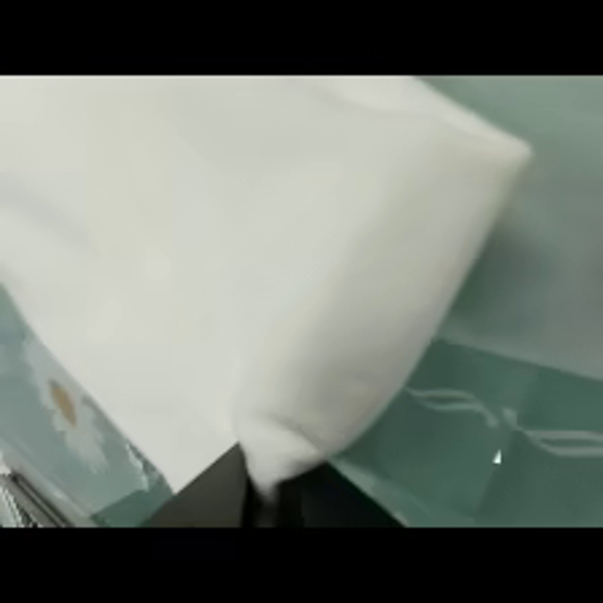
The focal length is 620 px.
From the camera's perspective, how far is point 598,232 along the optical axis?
124mm

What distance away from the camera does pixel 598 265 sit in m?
0.126

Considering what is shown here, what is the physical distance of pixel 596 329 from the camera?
0.132 meters
